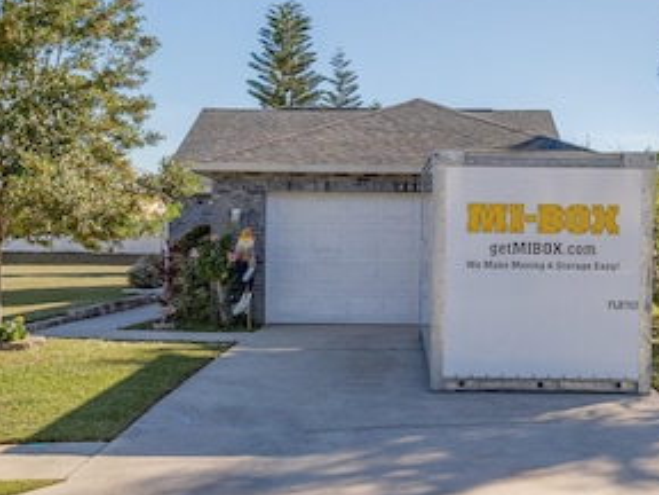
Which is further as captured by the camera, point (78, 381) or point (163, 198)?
point (163, 198)

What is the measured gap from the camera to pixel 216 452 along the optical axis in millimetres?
7538

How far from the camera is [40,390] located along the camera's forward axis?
9819 millimetres

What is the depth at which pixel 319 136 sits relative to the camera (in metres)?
16.6

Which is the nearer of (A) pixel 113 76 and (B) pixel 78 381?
(B) pixel 78 381

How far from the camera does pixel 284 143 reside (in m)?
16.3

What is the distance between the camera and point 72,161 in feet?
37.3

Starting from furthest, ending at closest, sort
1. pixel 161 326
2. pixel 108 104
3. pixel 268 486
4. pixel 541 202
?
1. pixel 161 326
2. pixel 108 104
3. pixel 541 202
4. pixel 268 486

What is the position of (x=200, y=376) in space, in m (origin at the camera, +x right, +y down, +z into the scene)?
(-1.54, 1.54, 10.74)

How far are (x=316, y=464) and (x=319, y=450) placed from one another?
15.5 inches

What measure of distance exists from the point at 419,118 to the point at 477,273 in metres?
8.18

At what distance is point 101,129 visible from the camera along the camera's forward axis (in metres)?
12.1

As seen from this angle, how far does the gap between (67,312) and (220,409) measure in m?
9.00

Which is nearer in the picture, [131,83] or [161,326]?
[131,83]

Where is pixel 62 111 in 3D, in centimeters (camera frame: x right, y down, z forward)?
(-347, -179, 1158)

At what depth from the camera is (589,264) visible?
9.77m

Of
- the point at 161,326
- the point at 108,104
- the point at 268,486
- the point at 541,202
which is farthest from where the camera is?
the point at 161,326

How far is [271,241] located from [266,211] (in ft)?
1.76

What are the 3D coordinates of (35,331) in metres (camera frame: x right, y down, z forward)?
(-4.94, 1.39, 15.18)

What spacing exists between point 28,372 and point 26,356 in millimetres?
1198

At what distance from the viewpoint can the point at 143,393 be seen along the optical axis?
9713mm

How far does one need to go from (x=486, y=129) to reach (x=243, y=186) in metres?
5.00

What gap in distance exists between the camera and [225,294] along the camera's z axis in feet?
50.4
